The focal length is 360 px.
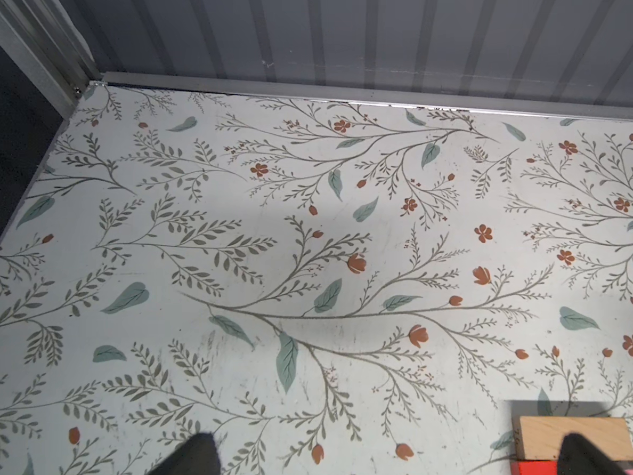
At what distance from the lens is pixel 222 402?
0.260 meters

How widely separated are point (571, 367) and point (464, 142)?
21.9 centimetres

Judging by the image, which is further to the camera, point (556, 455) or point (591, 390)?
point (591, 390)

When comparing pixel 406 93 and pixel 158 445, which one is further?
pixel 406 93

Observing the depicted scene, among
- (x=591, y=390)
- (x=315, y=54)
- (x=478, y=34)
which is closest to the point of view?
(x=591, y=390)

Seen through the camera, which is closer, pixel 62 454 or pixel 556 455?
pixel 556 455

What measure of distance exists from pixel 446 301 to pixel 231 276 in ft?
0.566

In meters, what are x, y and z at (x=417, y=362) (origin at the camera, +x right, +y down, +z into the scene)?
(0.076, 0.086, 0.255)

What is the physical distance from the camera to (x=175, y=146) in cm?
37.3

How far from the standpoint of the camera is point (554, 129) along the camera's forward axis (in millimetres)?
348

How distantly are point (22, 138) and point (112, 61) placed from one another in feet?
0.385

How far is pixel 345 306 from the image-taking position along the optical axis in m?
0.282

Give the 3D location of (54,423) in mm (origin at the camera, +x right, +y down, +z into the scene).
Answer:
(-165, 113, 267)

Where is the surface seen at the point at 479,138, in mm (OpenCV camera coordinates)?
(170, -96, 349)

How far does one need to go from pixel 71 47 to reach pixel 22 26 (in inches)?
1.47

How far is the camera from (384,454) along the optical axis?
0.756 feet

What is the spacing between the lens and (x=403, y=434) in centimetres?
23.4

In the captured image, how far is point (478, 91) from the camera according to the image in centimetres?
40.5

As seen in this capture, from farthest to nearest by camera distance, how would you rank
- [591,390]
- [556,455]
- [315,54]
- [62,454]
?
[315,54] → [62,454] → [591,390] → [556,455]

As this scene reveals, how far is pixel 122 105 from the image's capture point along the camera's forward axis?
1.324ft

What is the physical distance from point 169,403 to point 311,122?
0.851ft

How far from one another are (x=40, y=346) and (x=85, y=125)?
0.200 meters

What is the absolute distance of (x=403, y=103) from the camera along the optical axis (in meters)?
0.382
